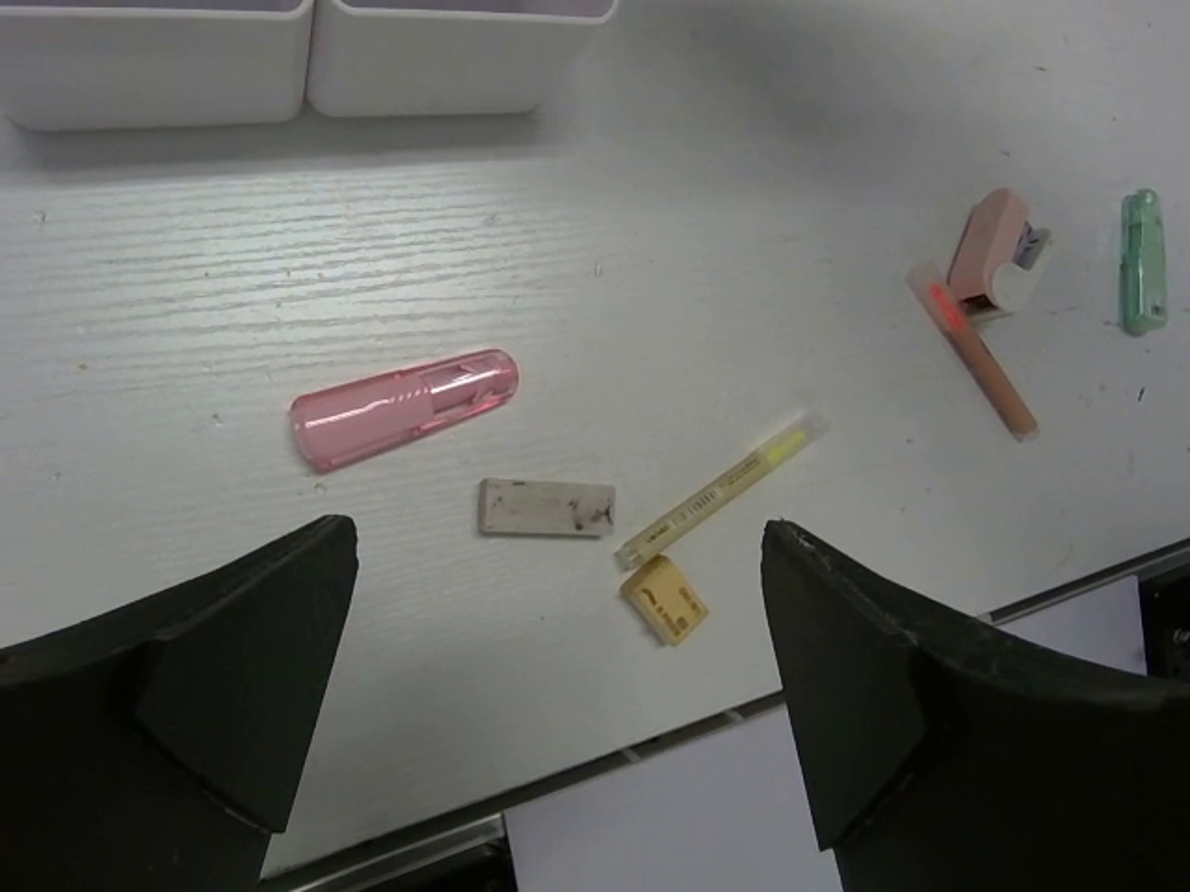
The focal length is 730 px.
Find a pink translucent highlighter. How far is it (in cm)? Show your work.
Position in the image: (348, 422)
Edges: (297, 438), (518, 379)
Span in pixels = sqrt((518 - 297)**2 + (438 - 379)**2) = 229 px
True span ~ 8.5 cm
Distance from the camera = focal length * true span / span in pixels = 730 * 8.5 / 229 = 27.1 cm
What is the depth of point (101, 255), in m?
0.240
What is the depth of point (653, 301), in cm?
31.8
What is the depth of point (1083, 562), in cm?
42.6
